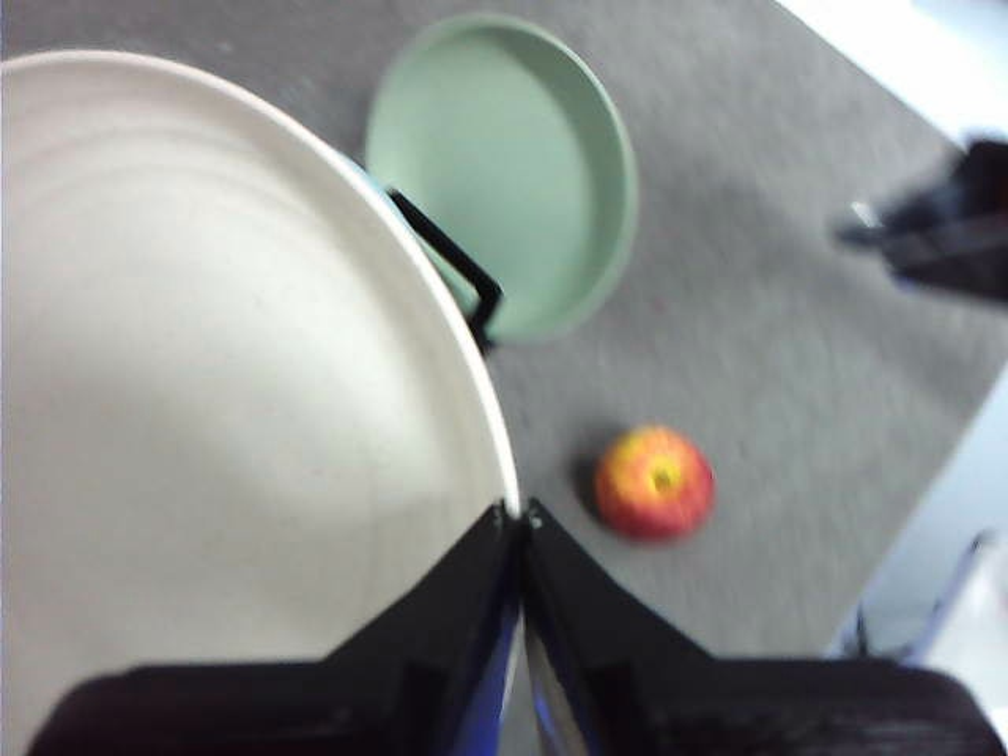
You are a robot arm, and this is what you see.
Regardless of apparent size in the photo, which is smaller, the apple seen at <652, 476> or the green plate seen at <495, 129>? the apple
Taking the green plate seen at <495, 129> as the reference point, is the apple seen at <652, 476> to the right or to the left in the picture? right
Which way, up or down in the image, would the apple seen at <652, 476> have to slide to end up at the green plate seen at <495, 129>? up
